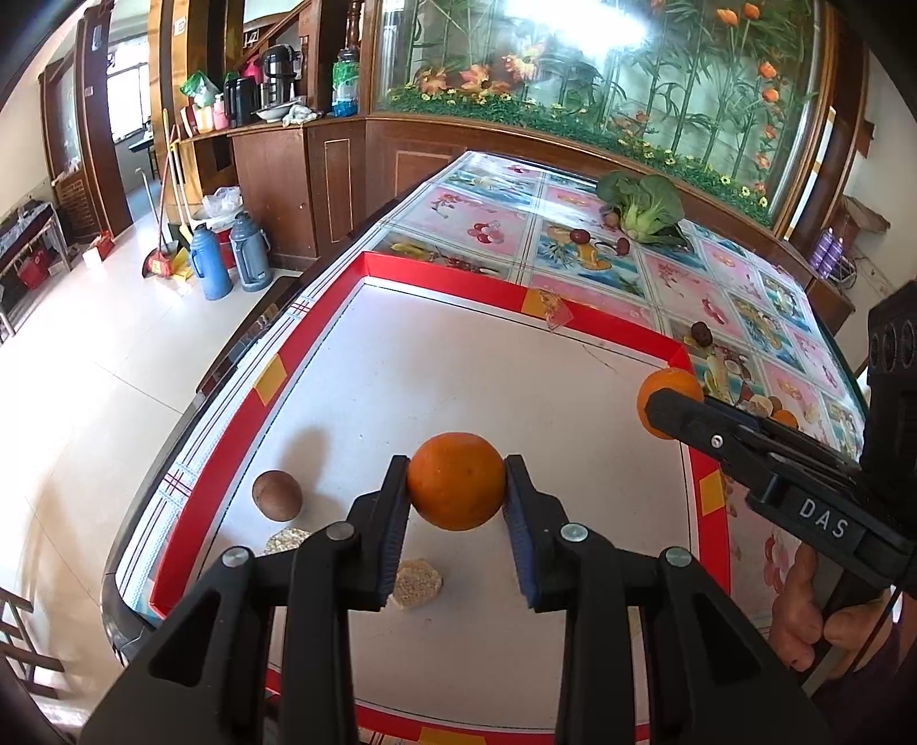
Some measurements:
Teleop here, how wide is the orange @ column 457, row 479 so I can set the jaws? Roughly is fine.
Answer: 3 cm
Camera-to-orange @ column 457, row 479 range? Roughly is fine.
Answer: 10 cm
distance from camera to the brown round fruit @ column 275, row 490? Roughly is fine.
Answer: 13 cm
